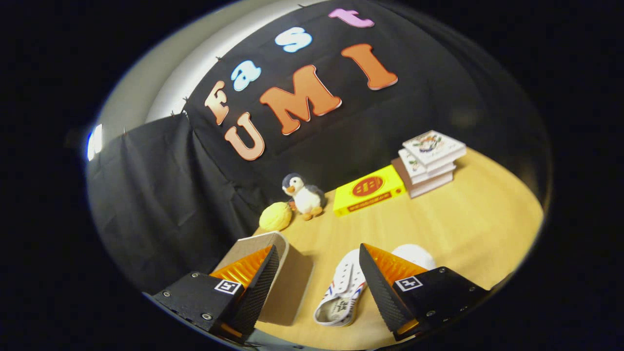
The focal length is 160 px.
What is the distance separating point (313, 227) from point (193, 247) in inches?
34.59

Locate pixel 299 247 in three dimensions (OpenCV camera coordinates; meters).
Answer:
(-0.063, 0.263, 0.515)

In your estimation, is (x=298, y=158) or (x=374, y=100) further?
(x=298, y=158)

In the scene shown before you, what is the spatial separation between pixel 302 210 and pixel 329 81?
70.3 cm

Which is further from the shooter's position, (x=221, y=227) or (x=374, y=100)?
(x=221, y=227)

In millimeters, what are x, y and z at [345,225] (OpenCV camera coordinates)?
(95, 165, 504)

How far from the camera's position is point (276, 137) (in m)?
0.858

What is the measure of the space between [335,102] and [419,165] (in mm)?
500

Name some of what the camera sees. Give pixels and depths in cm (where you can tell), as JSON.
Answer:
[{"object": "penguin plush toy", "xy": [304, 195], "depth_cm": 65.7}, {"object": "cardboard storage box", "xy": [285, 280], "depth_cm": 28.5}, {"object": "white shoe", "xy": [343, 290], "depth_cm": 22.3}, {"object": "yellow book", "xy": [369, 190], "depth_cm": 54.8}, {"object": "wooden table", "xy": [468, 224]}]

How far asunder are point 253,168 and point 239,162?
5.17 inches

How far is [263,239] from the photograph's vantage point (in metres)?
0.372

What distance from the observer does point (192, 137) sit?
39.87 inches

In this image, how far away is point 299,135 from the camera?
0.815 metres

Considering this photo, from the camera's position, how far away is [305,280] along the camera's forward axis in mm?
339

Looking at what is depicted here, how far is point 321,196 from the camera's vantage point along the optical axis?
682mm

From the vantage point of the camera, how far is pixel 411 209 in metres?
0.395

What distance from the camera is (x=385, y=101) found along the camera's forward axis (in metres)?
0.607

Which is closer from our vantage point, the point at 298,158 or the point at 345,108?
the point at 345,108
